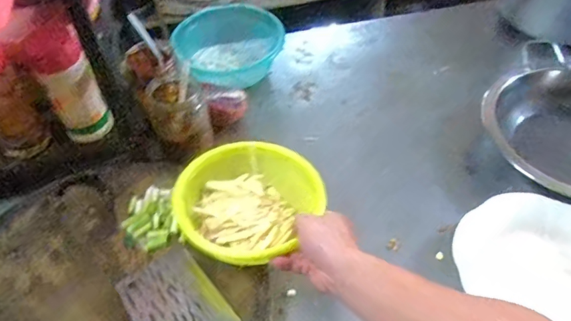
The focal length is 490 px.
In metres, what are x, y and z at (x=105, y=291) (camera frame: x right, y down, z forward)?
(-0.223, 0.163, 0.604)

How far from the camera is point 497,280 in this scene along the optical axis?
2.330 ft

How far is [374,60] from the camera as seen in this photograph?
2.933ft

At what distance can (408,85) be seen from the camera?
2.885 ft

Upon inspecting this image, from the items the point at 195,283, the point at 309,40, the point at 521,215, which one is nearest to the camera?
the point at 195,283

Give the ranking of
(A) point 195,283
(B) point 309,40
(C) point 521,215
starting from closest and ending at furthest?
(A) point 195,283 < (C) point 521,215 < (B) point 309,40

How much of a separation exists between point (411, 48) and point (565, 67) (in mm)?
252

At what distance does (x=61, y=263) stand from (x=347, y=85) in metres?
0.53

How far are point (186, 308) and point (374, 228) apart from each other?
34.7cm

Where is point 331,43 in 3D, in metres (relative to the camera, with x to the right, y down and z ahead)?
(0.091, -0.228, 0.951)

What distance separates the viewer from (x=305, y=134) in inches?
32.98

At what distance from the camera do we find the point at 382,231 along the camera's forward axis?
788 mm

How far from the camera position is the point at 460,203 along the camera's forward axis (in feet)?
2.56

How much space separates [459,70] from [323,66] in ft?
0.80

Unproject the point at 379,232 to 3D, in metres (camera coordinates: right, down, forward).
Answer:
(0.152, 0.117, 0.789)

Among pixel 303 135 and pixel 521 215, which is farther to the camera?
pixel 303 135

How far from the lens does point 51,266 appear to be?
2.083ft

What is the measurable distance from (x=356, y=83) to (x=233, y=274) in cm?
42.3

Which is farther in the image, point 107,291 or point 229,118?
point 229,118

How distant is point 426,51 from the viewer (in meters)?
0.88

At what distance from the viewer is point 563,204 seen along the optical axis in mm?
648

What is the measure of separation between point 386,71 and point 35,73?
0.57 m
